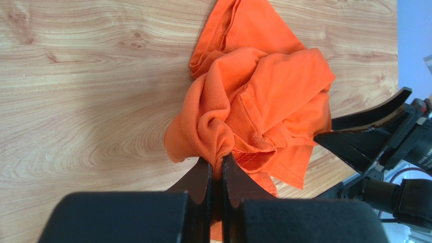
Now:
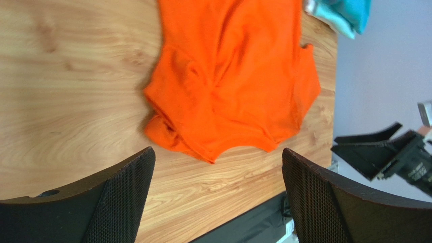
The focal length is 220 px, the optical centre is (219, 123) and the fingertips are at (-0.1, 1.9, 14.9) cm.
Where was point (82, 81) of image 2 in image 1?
[72, 74]
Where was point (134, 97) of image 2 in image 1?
[137, 86]
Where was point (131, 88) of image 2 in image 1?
[132, 76]
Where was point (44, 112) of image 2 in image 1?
[32, 115]
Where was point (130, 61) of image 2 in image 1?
[126, 44]
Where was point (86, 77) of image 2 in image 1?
[76, 69]
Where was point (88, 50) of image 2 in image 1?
[73, 37]
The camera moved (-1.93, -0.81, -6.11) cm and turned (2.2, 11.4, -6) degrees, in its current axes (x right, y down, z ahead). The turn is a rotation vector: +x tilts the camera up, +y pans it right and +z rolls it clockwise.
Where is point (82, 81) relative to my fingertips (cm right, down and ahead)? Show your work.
Same point in image 1: (72, 74)
Lens distortion: small
Corrected for the turn = (72, 74) rotated by (-2.2, -11.4, 6) degrees = (7, 55)
Parallax in x = 7 − 82 = -75 px
Pixels from centre = 7 − 219 = -212 px
Depth = (focal length × move right − pixels from centre × move ahead) ÷ parallax = (220 × (-1.93) − (-212) × (-6.11)) ÷ (-75) = (-424.6 − 1295.32) ÷ (-75) = -1719.92 ÷ (-75) = 22.9 cm
Right of the camera ≈ -14.4 cm
Down from the camera ≈ -4.5 cm
Offset = (right, down, depth) − fingertips = (-14.4, -4.5, 22.9) − (-0.1, 1.9, 14.9) = (-14.3, -6.4, 8.0) cm
Between the fingers? no
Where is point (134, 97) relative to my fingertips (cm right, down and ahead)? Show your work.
Same point in image 1: (137, 86)
Lens distortion: small
Corrected for the turn = (137, 86) rotated by (-2.2, -11.4, 6) degrees = (88, 80)
Parallax in x = 88 − 134 = -46 px
Pixels from centre = 88 − 219 = -131 px
Depth = (focal length × move right − pixels from centre × move ahead) ÷ parallax = (220 × (-1.93) − (-131) × (-6.11)) ÷ (-46) = (-424.6 − 800.41) ÷ (-46) = -1225.01 ÷ (-46) = 26.6 cm
Right of the camera = (x − centre x) × depth ÷ focal length = (134 − 219) × 26.6 ÷ 220 = -10.3 cm
Down from the camera = (y − centre y) × depth ÷ focal length = (97 − 123) × 26.6 ÷ 220 = -3.1 cm
Offset = (right, down, depth) − fingertips = (-10.3, -3.1, 26.6) − (-0.1, 1.9, 14.9) = (-10.2, -5.0, 11.7) cm
Between the fingers? no
